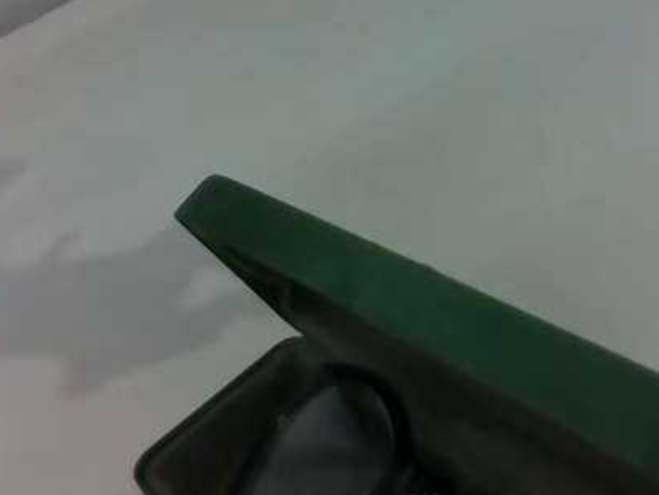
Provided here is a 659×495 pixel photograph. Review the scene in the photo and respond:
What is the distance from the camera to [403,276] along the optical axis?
8.54 inches

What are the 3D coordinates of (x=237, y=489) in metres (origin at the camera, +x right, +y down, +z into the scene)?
(-0.026, 0.069, 0.287)

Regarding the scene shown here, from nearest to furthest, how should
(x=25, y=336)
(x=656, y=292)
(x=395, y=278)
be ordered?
(x=395, y=278) → (x=656, y=292) → (x=25, y=336)

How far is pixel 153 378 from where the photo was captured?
0.35 m

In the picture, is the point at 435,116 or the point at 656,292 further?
the point at 435,116

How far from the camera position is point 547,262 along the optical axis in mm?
330

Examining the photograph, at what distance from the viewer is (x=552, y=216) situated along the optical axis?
0.35 m

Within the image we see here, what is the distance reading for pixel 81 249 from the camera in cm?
43.8

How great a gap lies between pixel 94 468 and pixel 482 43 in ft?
0.87

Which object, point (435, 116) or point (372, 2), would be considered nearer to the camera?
point (435, 116)

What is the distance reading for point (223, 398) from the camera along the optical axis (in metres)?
0.32

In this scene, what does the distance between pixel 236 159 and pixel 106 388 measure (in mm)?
139

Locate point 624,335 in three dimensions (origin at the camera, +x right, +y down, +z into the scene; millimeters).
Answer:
(89, 27, 294)

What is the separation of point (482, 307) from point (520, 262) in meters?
0.14

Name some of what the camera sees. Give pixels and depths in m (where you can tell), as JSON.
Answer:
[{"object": "glasses", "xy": [341, 466]}, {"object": "lid", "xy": [495, 335], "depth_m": 0.192}]

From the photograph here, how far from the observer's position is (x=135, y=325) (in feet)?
1.25

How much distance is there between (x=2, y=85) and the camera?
626mm

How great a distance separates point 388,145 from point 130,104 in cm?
18.2
